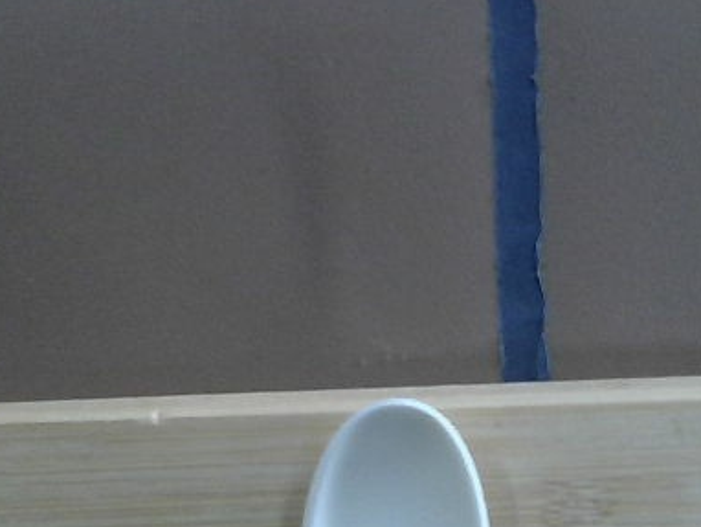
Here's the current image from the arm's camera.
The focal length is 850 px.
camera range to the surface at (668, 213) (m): 0.174
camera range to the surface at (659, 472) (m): 0.157
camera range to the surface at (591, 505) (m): 0.157
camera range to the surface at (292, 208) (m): 0.171
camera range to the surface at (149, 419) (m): 0.155
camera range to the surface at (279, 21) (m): 0.172
